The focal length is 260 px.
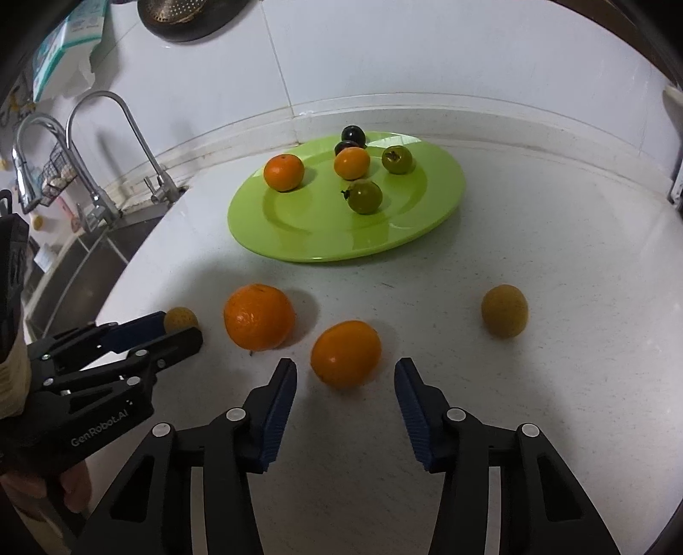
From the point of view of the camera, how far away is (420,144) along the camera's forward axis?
23.7cm

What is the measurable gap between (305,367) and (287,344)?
1.9 cm

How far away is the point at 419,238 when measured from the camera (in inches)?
7.14

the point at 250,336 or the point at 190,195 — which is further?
the point at 190,195

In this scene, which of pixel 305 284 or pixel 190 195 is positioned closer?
pixel 305 284

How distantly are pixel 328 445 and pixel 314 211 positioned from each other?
177mm

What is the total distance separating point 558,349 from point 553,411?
37mm

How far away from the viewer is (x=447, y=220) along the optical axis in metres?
0.189

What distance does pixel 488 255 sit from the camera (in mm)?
162

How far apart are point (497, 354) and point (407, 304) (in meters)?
0.060

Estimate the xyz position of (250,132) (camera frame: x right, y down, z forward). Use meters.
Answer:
(-0.144, -0.244, 0.327)

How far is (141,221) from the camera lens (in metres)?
0.363

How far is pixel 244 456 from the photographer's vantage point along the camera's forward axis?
60 mm

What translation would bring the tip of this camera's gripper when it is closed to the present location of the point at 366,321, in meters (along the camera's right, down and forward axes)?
(0.011, -0.020, 0.020)

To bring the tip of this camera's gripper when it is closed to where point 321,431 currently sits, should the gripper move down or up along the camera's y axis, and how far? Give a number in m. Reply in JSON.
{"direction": "down", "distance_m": 0.031}

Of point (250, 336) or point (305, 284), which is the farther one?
point (305, 284)

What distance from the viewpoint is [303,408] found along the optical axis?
0.410 feet

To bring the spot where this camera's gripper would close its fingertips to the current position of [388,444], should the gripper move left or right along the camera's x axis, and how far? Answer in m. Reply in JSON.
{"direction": "right", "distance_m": 0.019}

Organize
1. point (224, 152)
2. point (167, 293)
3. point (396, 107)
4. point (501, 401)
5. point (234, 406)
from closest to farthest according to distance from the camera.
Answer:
point (501, 401) < point (234, 406) < point (167, 293) < point (396, 107) < point (224, 152)

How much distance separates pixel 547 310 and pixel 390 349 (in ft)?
0.343

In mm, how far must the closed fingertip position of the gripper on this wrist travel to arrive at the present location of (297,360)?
30

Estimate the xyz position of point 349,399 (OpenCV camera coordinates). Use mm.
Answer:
(2, 53, 124)

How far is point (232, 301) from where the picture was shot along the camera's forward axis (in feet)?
0.435

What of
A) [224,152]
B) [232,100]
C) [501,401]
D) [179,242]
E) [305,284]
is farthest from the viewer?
[224,152]

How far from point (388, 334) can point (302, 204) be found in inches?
5.78

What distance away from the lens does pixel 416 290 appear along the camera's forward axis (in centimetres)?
15.6

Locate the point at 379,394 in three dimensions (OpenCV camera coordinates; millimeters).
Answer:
(17, 50, 123)
